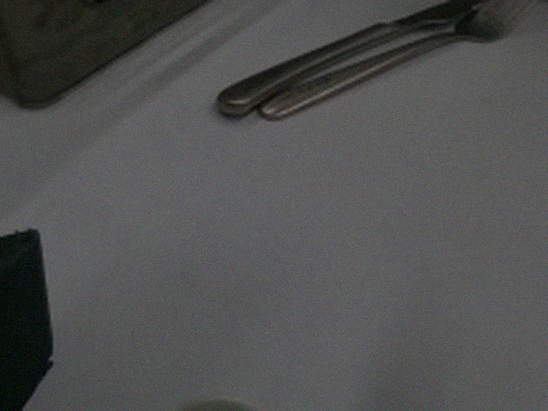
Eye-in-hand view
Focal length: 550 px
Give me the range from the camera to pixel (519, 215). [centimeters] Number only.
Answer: 20.3
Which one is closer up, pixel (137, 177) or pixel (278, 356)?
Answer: pixel (278, 356)
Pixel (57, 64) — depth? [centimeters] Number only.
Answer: 21.8
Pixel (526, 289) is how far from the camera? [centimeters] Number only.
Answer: 18.0
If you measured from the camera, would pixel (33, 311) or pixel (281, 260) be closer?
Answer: pixel (33, 311)
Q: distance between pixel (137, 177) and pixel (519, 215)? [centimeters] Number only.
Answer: 14.1
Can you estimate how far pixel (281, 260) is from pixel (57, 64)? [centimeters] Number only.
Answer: 12.3
